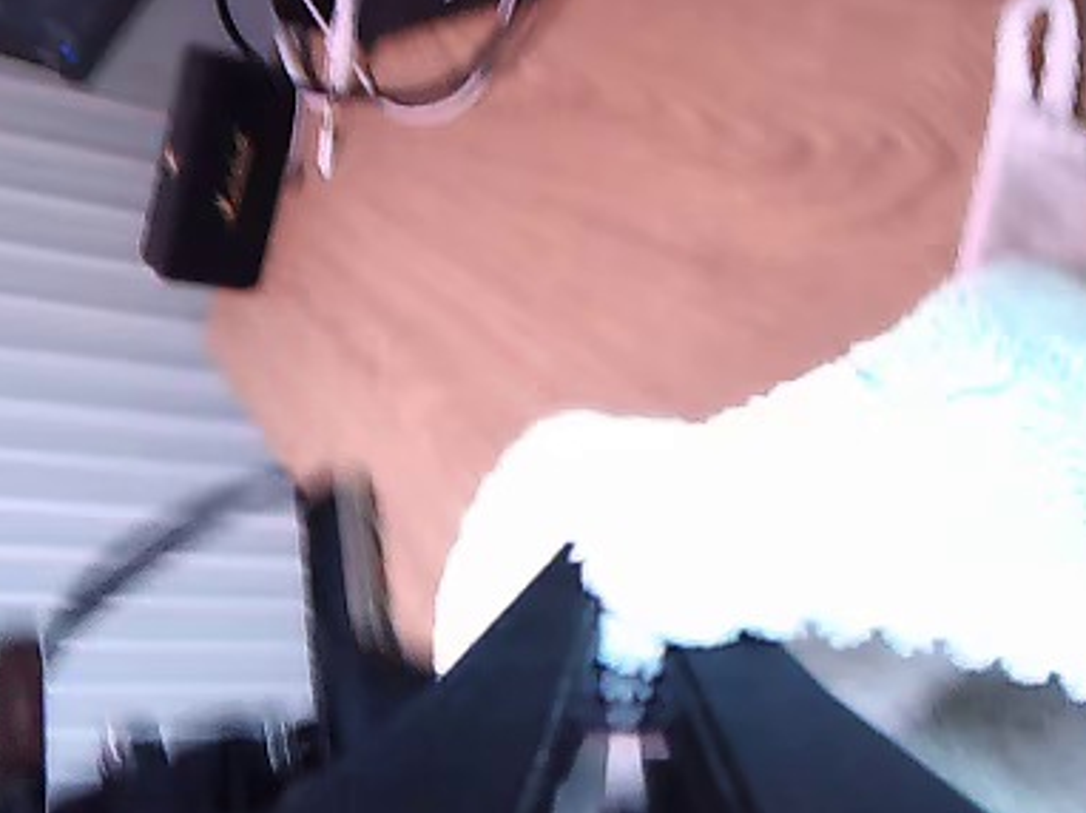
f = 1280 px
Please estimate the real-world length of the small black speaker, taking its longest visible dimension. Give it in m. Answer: 0.154 meters
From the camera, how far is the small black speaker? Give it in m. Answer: 0.863 meters
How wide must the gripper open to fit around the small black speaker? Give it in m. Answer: 0.080 meters
